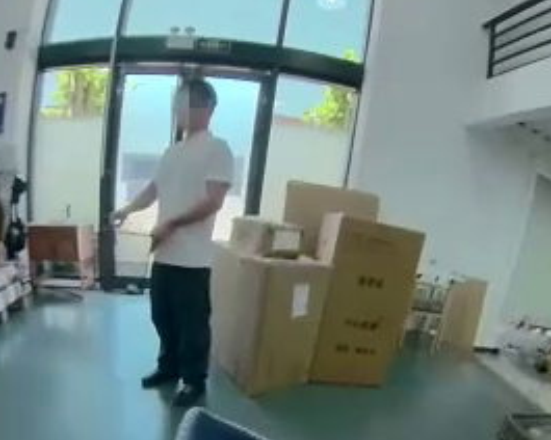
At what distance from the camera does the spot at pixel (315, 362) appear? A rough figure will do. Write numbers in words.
one hundred ninety-three centimetres
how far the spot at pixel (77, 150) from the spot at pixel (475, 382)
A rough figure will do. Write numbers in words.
four hundred ninety-seven centimetres
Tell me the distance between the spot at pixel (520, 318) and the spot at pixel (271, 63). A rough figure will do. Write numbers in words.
four hundred eighty-five centimetres
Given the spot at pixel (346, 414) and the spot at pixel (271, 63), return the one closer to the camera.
the spot at pixel (346, 414)
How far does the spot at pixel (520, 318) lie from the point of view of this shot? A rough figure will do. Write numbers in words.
three hundred ninety-four centimetres
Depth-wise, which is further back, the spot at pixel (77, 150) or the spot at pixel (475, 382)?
the spot at pixel (77, 150)
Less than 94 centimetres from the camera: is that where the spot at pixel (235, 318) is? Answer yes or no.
no
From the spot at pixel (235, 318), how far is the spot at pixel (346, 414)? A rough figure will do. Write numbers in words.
ninety-one centimetres
